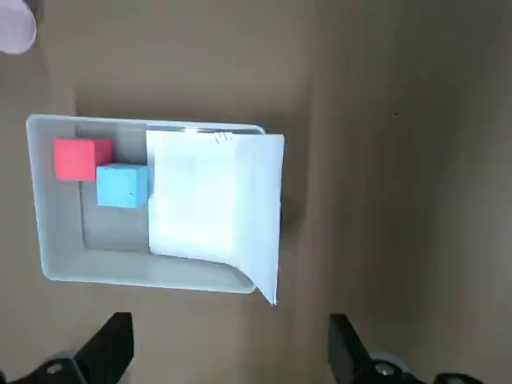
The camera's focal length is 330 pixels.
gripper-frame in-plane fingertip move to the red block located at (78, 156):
left by 25.0 cm, up by 8.7 cm
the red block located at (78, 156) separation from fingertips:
43.1 cm
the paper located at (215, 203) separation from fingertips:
41.3 cm
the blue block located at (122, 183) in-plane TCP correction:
left by 18.8 cm, up by 4.7 cm
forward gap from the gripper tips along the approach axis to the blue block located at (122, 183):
34.4 cm
